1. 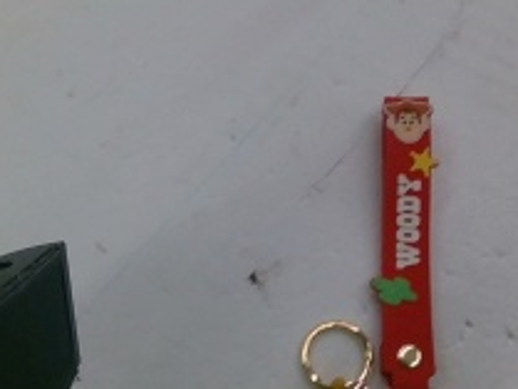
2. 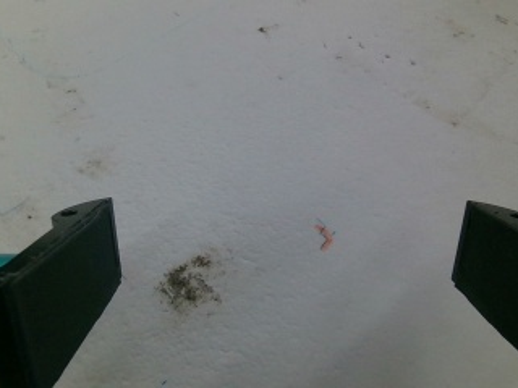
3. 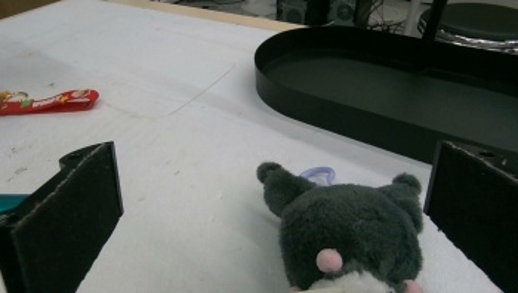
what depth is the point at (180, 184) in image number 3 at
23.0 cm
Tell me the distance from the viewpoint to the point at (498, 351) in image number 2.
11.9 cm
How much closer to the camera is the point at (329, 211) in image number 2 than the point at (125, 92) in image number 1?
7.9 cm
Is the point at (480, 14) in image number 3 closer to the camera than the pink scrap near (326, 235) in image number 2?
no
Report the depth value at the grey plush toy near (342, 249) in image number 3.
13.3 cm
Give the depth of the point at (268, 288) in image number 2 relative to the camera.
13.0 cm
